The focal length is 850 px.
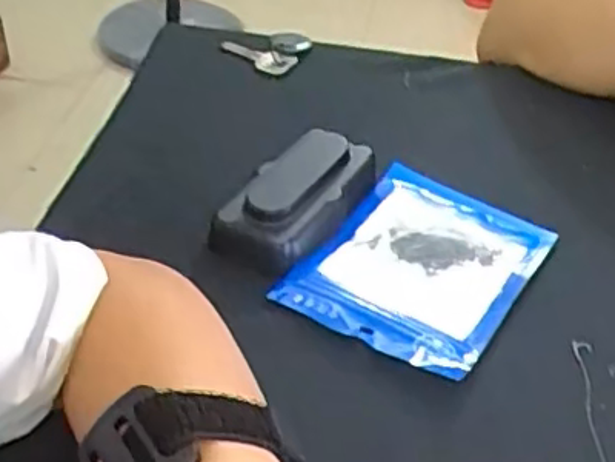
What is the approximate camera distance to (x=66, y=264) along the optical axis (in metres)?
0.306

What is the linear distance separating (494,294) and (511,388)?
7.2cm

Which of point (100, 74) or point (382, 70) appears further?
point (100, 74)

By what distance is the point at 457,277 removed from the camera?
0.434m

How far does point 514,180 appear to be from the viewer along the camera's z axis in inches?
25.98

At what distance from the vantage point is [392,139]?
25.35 inches

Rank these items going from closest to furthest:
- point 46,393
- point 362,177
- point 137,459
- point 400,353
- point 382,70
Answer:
point 137,459
point 46,393
point 400,353
point 362,177
point 382,70

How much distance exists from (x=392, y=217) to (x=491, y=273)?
64 mm

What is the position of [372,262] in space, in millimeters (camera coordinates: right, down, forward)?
(34, 16, 439)

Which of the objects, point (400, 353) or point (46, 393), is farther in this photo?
point (400, 353)

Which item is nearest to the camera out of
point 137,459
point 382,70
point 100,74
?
point 137,459

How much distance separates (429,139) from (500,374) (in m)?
0.294

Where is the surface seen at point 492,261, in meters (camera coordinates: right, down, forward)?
(0.096, 0.016, 0.446)

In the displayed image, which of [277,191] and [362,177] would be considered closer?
[277,191]

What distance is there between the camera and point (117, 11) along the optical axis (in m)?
1.979

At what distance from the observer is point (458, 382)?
0.369 metres

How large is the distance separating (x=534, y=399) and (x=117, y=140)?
23.58 inches

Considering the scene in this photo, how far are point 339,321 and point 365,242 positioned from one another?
0.206ft

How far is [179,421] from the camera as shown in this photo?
0.246 meters

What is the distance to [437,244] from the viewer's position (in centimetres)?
45.6

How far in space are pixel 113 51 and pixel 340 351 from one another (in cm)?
188.7

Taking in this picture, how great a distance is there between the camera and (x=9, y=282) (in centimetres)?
28.8

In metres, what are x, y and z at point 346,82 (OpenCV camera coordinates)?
(0.028, -0.105, 0.607)
